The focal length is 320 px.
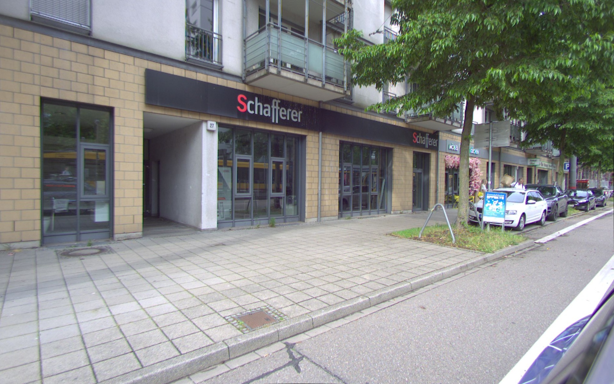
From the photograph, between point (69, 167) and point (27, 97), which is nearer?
point (27, 97)

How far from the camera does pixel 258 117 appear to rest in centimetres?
958

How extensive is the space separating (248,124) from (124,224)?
14.0ft

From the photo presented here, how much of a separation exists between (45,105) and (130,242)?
3.57 meters

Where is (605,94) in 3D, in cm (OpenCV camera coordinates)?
(1539, -458, 1613)

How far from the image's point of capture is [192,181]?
364 inches

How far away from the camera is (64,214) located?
28.1 feet

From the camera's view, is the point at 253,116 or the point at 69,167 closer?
the point at 69,167

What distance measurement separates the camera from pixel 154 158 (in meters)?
12.1

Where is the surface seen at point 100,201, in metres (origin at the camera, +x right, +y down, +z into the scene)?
(-4.87, 0.31, 7.63)

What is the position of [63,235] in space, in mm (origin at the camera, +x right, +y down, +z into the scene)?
(-5292, 993, 7008)

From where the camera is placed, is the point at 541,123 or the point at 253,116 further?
the point at 541,123

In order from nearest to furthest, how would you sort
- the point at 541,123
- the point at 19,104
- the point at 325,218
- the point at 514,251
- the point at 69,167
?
1. the point at 19,104
2. the point at 69,167
3. the point at 514,251
4. the point at 325,218
5. the point at 541,123

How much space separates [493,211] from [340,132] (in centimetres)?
563

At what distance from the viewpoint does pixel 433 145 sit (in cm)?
1652

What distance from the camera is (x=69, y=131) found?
10892 millimetres

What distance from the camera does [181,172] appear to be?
394 inches

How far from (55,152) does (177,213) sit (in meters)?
3.67

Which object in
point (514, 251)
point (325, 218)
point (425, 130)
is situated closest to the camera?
point (514, 251)

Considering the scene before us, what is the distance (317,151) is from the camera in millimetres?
11384

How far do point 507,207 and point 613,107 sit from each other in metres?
11.1

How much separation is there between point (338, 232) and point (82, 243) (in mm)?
6217

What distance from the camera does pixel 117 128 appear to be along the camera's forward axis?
7.30 m
